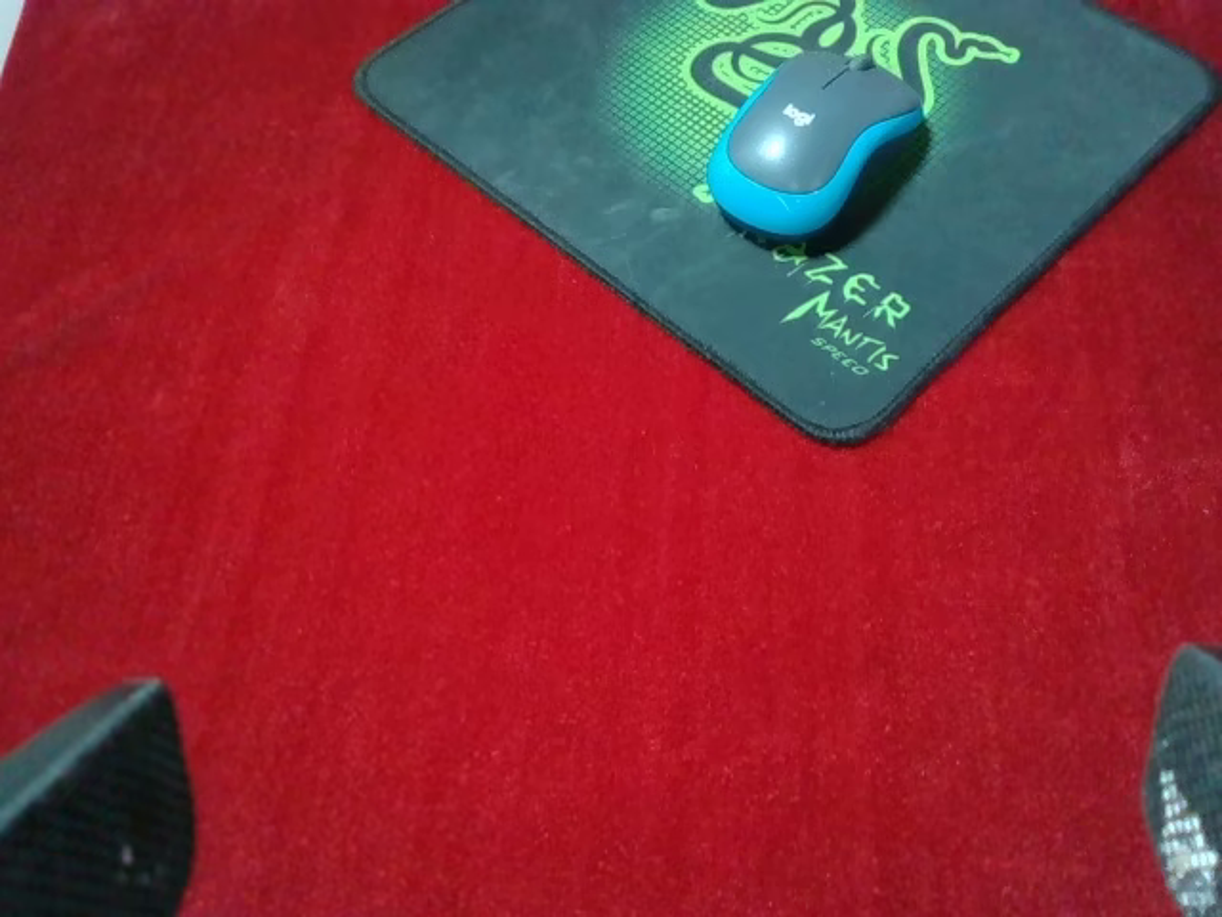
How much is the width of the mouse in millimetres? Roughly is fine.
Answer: 52 mm
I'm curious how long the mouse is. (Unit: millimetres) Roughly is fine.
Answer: 83 mm
